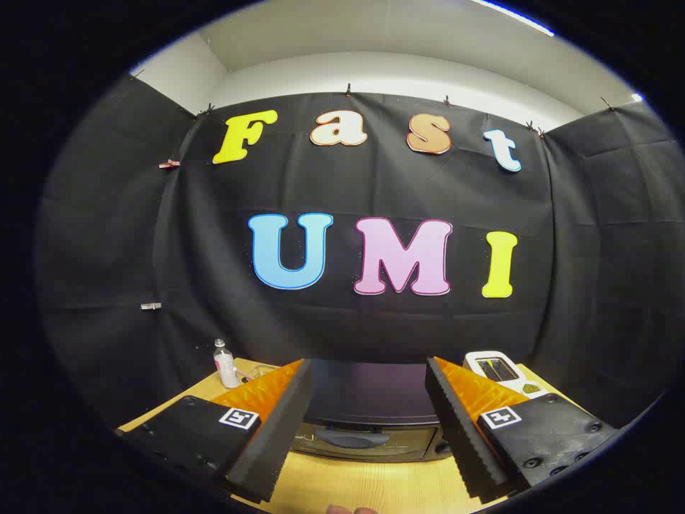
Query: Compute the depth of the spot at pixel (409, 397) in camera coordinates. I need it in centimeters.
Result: Depth: 33.1 cm.
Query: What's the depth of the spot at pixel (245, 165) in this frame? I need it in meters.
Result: The camera is 0.871 m from the spot at pixel (245, 165).
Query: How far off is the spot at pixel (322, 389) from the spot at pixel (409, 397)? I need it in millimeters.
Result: Looks like 162 mm.
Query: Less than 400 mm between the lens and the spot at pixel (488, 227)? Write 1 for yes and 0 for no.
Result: 0
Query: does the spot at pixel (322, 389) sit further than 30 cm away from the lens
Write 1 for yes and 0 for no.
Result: 1
